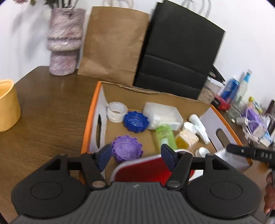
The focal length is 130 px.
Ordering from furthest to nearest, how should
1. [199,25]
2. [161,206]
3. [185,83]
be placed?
1. [185,83]
2. [199,25]
3. [161,206]

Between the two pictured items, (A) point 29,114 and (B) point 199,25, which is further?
(B) point 199,25

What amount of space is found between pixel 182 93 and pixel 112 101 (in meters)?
0.283

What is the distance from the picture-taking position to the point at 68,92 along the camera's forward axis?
1.050 feet

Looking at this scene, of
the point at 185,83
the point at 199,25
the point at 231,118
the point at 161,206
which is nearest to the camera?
the point at 161,206

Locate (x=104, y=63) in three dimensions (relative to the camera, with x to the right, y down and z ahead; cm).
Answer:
(-11.0, -17.7, 40.6)

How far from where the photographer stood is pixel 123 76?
0.425 m

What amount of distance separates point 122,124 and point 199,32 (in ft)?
1.240

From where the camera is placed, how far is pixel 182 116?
1.171 feet

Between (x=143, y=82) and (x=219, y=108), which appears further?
(x=219, y=108)

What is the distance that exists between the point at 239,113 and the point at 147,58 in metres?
0.502

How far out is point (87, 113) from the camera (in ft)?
0.915

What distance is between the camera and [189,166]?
3.06 inches

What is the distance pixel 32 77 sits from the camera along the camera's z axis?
335mm

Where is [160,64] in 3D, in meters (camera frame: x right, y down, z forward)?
(0.079, -0.163, 0.390)

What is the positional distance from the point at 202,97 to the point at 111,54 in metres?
0.398

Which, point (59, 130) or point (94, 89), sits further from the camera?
point (94, 89)

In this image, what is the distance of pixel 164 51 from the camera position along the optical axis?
36.4cm

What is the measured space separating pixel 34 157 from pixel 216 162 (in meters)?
0.249

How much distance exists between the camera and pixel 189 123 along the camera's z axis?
12.89 inches

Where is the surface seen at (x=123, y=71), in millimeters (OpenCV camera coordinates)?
(-45, -147, 418)

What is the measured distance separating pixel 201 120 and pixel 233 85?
0.384 meters

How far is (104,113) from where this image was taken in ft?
0.831
